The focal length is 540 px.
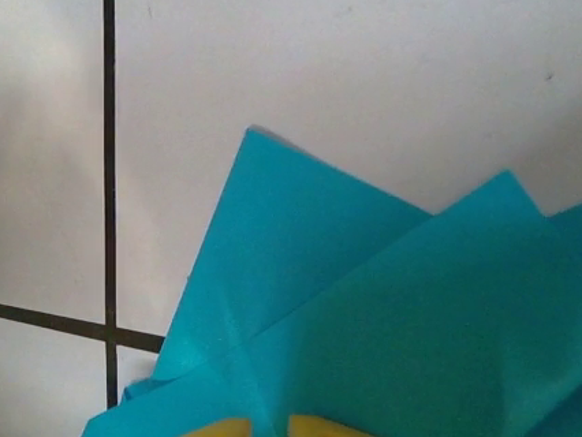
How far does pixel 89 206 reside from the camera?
4.91 inches

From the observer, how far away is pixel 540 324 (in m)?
0.069

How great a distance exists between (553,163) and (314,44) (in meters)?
0.042

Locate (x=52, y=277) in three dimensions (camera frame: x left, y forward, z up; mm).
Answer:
(61, 133, -15)

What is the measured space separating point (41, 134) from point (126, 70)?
0.035 metres

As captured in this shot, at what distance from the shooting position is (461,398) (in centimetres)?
7.4

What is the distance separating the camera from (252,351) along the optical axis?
0.095 meters

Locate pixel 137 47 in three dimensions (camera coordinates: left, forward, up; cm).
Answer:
(3.3, 11.6, 3.7)

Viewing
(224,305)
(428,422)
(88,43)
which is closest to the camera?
(428,422)

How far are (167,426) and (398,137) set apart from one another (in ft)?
0.233

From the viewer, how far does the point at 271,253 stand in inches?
3.69

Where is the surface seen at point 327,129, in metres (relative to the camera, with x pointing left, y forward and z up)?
(-0.006, 0.090, 0.015)

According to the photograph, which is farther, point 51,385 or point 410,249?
point 51,385

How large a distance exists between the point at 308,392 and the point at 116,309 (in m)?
0.054

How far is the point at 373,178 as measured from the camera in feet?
0.282

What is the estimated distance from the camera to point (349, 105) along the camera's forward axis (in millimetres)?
88

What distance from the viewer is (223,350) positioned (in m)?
0.099

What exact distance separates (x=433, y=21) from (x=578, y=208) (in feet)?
0.109

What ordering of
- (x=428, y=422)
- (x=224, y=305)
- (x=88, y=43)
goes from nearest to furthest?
(x=428, y=422) → (x=224, y=305) → (x=88, y=43)

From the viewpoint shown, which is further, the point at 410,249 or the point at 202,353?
the point at 202,353

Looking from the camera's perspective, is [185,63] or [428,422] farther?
[185,63]

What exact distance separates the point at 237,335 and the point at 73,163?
6.3 centimetres

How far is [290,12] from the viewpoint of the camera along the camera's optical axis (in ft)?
0.310
